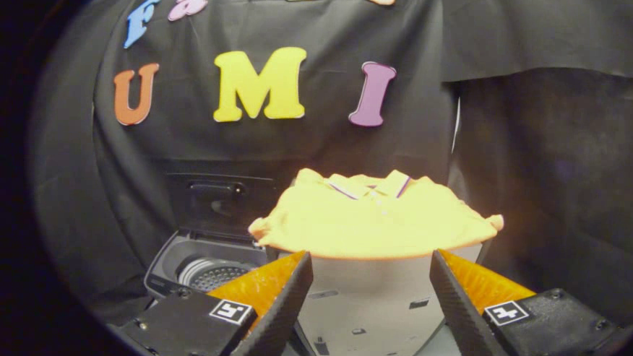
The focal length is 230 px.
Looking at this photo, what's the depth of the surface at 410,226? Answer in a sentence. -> By my estimate, the surface at 410,226 is 13.6 inches from the camera.
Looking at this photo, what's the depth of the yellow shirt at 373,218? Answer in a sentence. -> By my estimate, the yellow shirt at 373,218 is 14.8 inches from the camera.
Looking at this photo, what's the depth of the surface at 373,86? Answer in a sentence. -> By my estimate, the surface at 373,86 is 32.2 inches from the camera.
